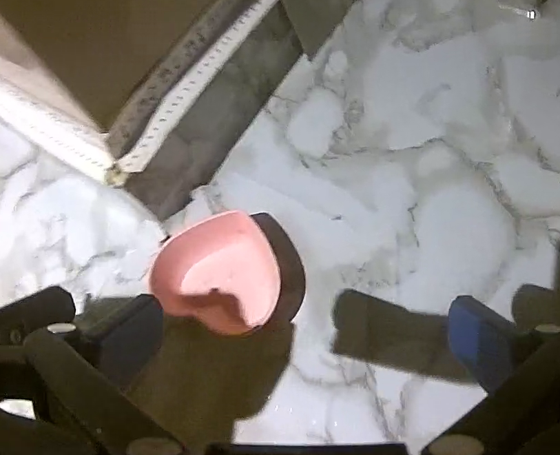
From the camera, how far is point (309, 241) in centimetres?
28.6

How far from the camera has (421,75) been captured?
1.013ft

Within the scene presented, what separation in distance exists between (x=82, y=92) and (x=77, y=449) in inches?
8.55

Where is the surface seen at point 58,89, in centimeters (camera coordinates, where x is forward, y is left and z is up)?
(23.1, 11.0, 6.6)

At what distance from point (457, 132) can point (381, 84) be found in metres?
0.061

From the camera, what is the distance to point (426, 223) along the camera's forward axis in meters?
0.270

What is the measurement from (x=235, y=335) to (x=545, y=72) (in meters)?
0.245

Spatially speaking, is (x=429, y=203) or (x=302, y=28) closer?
(x=429, y=203)

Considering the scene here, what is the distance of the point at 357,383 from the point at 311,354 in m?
0.029

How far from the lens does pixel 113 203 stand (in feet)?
1.109

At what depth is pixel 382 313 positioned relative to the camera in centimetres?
25.8

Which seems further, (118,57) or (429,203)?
(429,203)

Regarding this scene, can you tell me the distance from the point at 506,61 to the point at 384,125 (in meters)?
0.093

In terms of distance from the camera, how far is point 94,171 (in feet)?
0.920

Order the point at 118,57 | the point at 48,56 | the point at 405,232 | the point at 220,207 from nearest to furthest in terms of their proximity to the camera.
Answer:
the point at 48,56, the point at 118,57, the point at 405,232, the point at 220,207

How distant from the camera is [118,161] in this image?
10.78 inches

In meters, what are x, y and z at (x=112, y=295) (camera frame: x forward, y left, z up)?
(0.311, 0.105, -0.044)

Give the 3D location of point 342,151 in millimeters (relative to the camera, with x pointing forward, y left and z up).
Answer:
(303, -37, 45)

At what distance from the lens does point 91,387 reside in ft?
0.247

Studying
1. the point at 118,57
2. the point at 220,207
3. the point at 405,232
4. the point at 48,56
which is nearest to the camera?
the point at 48,56

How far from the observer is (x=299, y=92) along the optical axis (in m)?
0.332

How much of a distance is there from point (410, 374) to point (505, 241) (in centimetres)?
8.5

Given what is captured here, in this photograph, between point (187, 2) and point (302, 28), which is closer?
point (187, 2)
